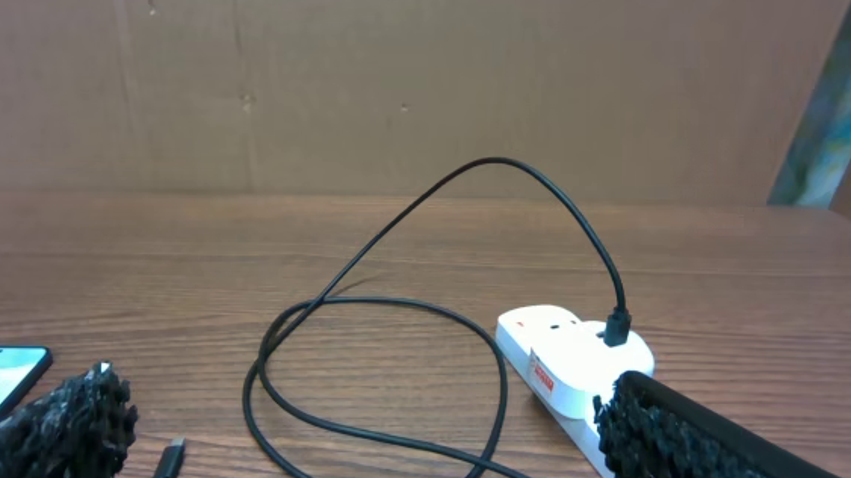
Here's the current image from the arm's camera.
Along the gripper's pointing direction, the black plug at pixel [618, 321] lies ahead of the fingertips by 16.3 cm.
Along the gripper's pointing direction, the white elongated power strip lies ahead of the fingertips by 15.1 cm.
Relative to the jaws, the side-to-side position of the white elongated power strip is 11.2 cm to the right.
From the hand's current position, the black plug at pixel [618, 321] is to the right.
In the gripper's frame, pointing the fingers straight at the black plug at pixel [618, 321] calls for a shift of 14.1 cm to the right and 10.4 cm down.
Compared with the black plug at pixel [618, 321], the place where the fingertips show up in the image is lower.
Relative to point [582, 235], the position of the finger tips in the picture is lower.
